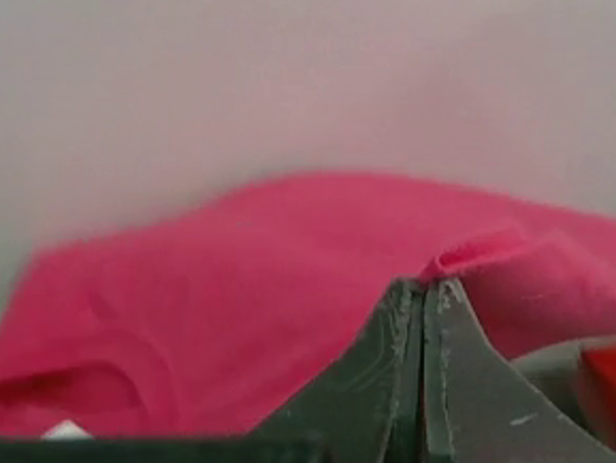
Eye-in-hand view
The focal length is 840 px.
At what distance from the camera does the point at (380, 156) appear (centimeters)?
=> 72.2
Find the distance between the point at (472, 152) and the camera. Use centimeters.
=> 74.4
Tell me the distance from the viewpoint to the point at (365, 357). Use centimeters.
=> 10.7
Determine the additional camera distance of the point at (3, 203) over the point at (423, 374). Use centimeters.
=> 55.4
